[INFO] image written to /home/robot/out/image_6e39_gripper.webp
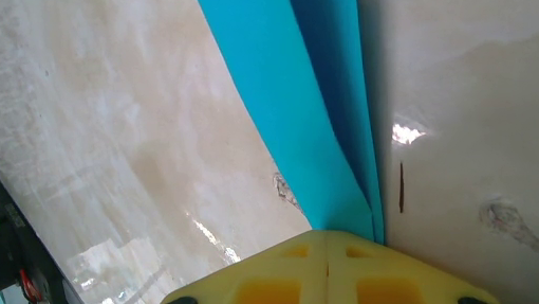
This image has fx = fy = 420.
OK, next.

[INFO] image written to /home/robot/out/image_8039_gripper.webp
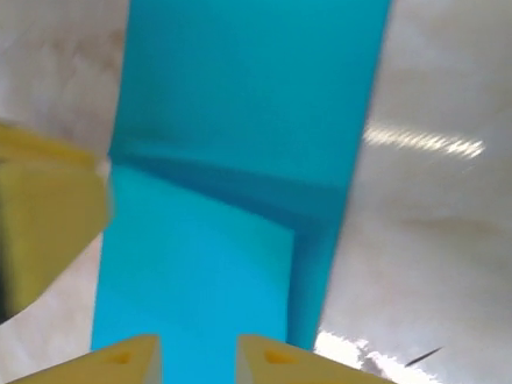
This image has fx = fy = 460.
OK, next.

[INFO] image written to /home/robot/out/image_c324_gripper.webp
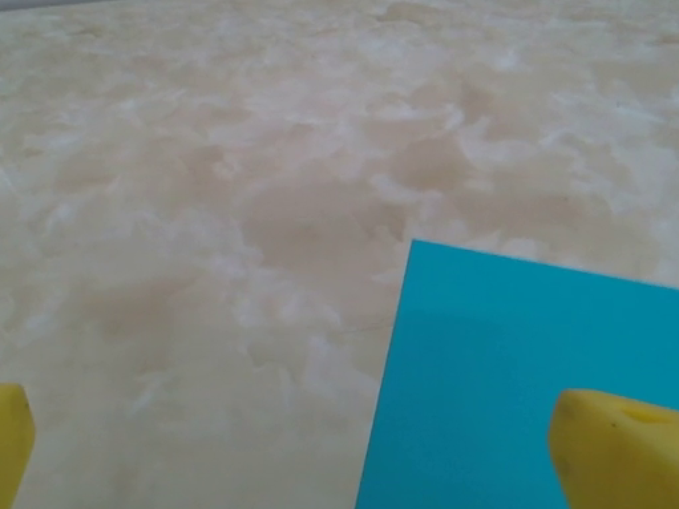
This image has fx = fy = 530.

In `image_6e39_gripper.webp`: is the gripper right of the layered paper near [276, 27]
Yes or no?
Yes
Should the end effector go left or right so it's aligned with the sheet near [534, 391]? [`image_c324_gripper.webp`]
Hmm, right.
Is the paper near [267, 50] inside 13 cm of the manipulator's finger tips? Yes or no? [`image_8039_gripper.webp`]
Yes
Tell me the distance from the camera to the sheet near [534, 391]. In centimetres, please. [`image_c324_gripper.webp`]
Estimated at 17.3 cm.
